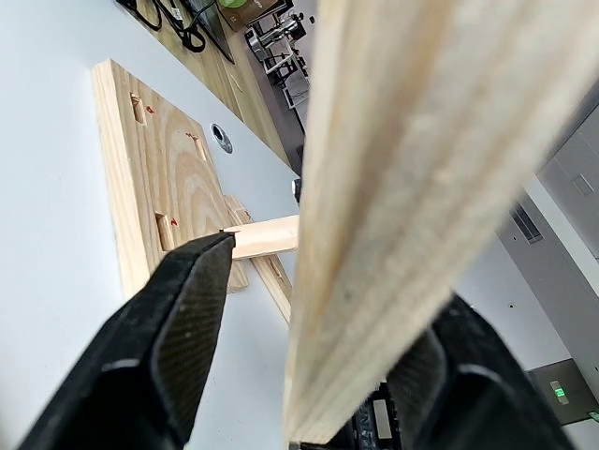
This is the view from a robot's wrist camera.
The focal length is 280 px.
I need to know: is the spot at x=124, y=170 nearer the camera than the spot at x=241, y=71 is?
yes
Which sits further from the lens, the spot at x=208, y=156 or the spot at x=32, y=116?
The spot at x=208, y=156 sits farther back.
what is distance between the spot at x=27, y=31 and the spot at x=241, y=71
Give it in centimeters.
Somewhere around 69.9 cm.
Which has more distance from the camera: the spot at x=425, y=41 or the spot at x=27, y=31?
The spot at x=27, y=31, it's more distant.
